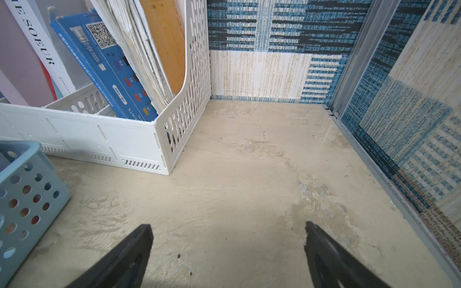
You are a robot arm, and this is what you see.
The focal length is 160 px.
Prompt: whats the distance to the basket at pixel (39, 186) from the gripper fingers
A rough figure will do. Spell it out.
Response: Two hundred twenty-six millimetres

